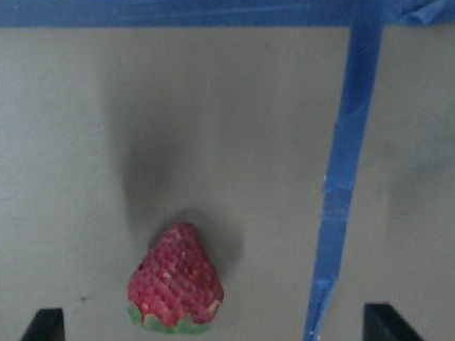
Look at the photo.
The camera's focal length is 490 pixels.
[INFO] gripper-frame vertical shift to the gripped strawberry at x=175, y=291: Up by 11 millimetres.
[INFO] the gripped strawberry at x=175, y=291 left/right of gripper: Left.
